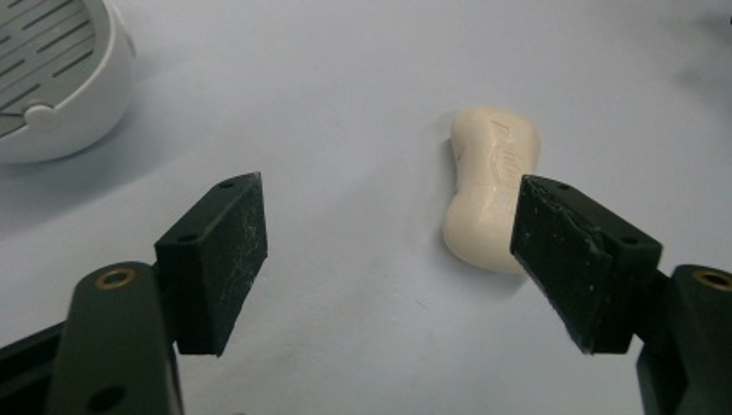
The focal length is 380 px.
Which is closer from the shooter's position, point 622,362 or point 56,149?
point 56,149

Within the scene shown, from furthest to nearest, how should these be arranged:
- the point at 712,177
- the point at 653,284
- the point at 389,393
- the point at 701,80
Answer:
the point at 701,80 > the point at 712,177 > the point at 389,393 > the point at 653,284

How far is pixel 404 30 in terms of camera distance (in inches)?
10.45

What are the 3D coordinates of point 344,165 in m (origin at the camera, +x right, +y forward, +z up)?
(-0.011, 0.207, 0.023)

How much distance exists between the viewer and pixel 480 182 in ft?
0.595

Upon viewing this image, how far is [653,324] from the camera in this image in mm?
70

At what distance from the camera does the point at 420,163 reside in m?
0.216

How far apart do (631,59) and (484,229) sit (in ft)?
0.794

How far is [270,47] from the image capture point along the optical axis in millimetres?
236

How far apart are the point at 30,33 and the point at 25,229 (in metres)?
0.088

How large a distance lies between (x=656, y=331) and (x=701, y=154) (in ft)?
0.902

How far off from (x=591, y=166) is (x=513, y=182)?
0.309 ft

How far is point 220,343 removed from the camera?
77 mm

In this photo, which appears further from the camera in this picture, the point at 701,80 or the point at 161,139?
the point at 701,80

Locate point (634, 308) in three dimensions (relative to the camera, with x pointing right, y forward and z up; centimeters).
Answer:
(5.3, 7.3, -2.0)

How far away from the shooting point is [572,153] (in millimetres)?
241

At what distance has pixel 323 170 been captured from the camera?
20.3cm

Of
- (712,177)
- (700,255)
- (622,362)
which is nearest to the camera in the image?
(622,362)

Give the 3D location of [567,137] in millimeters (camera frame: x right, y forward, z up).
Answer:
(134, 246, 46)

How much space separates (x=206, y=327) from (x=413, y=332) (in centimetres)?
11.6

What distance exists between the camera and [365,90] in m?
0.233

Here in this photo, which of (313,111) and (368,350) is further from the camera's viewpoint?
(313,111)

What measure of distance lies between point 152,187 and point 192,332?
0.130 m
